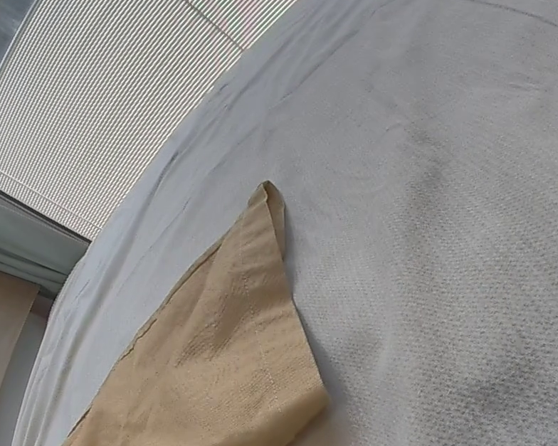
Q: What distance is the surface at <257, 210> from the camera at in centimeters? No need to be exact. Write numbers in words.
A: Twenty-five centimetres
Q: What distance is the surface at <403, 381> from the camera at in centimeters? No need to be exact. Write numbers in words.
A: Eleven centimetres
Q: What distance is the surface at <524, 40> from the camera at in centimeters? No need to be exact. Write numbers in words.
A: Seventeen centimetres
